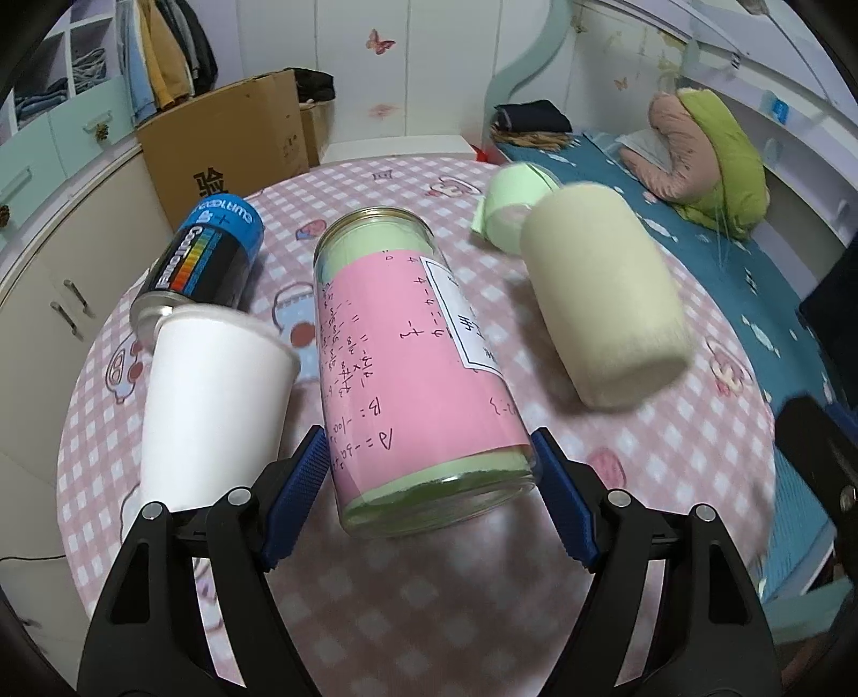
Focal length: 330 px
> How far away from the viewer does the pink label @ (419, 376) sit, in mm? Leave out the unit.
91
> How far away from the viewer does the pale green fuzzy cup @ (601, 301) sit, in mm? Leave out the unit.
122
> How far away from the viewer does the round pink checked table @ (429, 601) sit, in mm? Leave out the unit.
102
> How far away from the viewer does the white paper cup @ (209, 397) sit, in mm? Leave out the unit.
93
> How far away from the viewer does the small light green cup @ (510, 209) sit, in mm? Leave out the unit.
199
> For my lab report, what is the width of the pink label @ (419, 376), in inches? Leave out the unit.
2.2
